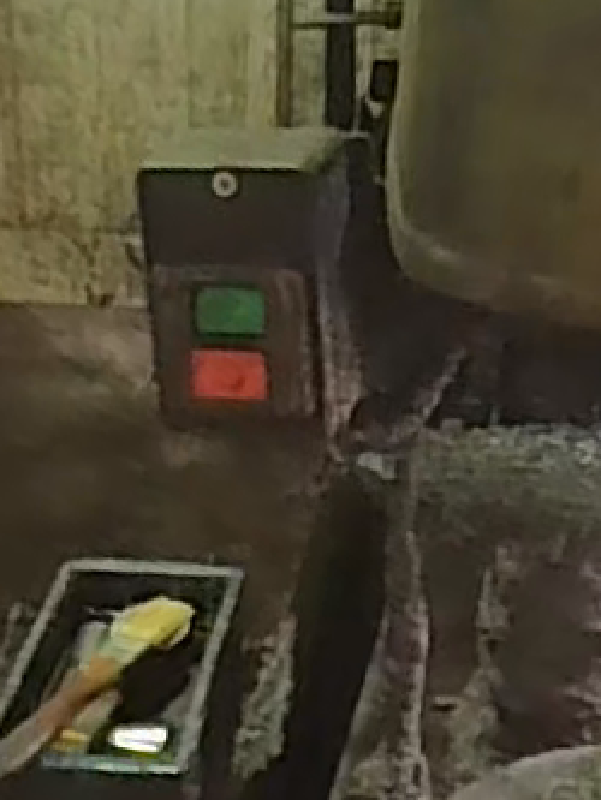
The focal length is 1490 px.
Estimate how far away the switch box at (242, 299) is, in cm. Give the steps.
Edge pixels: (256, 130), (256, 422)
Actual size ~ 9.0 cm
Size in the image = 422 - 130 = 292 px
Distance from the camera = focal length * actual size / size in the image = 1490 * 9.0 / 292 = 45.9 cm
